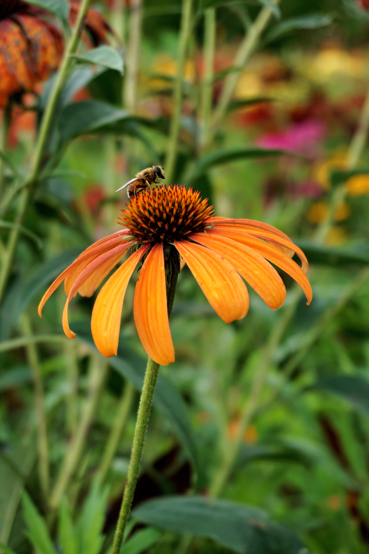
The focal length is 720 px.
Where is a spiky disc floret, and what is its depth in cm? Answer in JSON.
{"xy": [166, 214], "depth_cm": 26.2}
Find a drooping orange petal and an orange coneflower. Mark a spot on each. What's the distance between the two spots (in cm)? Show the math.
Drooping orange petal: at (153, 309), depth ≈ 22.3 cm
Orange coneflower: at (200, 254), depth ≈ 23.7 cm
Gap in the image plane ≈ 2.3 cm
Depth gap = 23.7 − 22.3 = 1.4 cm
Distance = √(gap in the image plane² + depth gap²) = √(2.3² + 1.4²) = 2.7 cm
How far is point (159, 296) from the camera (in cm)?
22.6
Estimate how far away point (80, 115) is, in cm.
32.9
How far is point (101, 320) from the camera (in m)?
0.221
